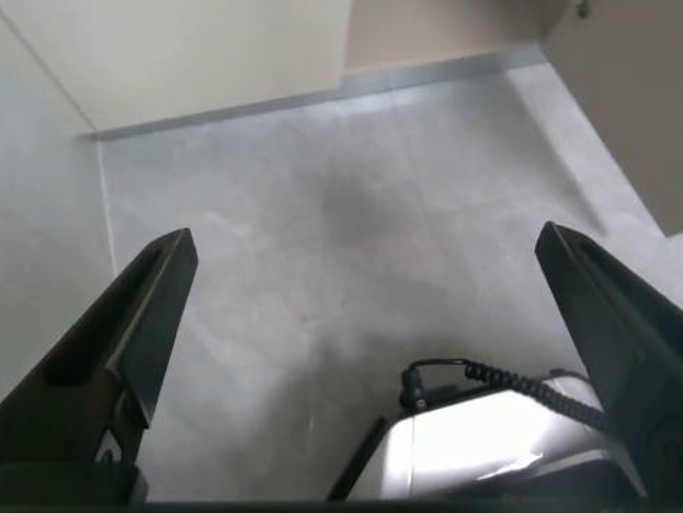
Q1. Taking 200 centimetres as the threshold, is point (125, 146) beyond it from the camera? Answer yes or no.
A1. No.

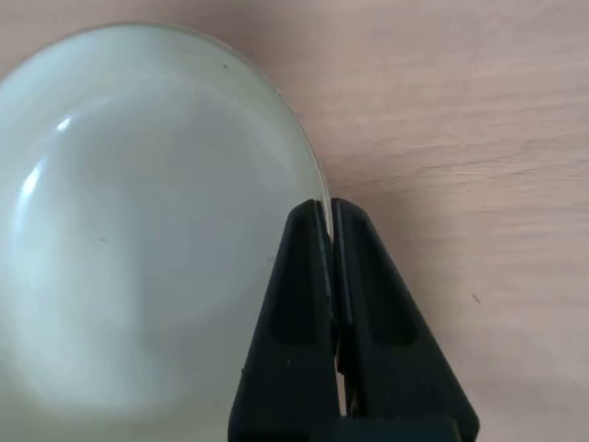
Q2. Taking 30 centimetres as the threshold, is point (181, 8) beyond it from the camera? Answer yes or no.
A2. No.

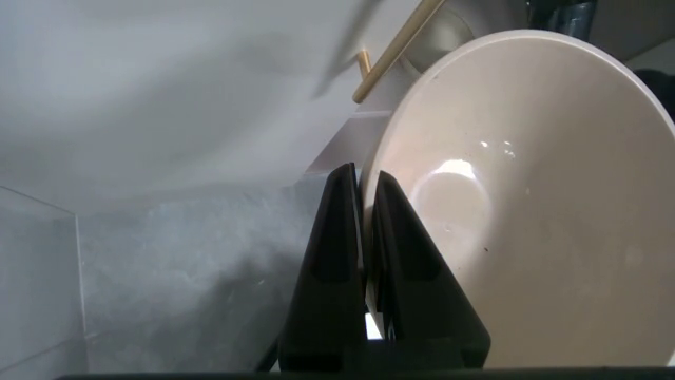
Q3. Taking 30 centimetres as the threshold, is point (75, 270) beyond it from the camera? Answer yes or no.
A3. Yes.

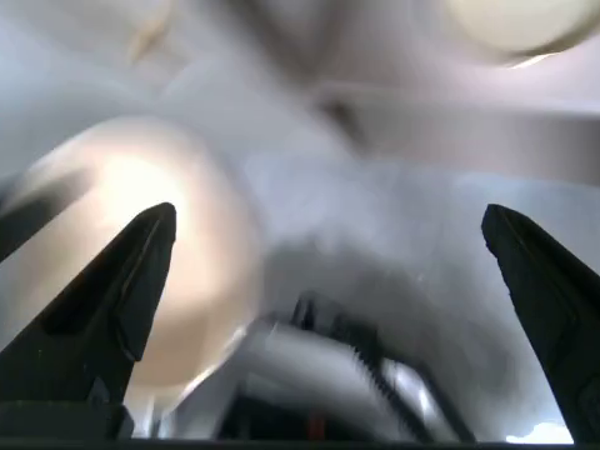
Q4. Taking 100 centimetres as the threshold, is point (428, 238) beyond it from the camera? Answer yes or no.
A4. No.

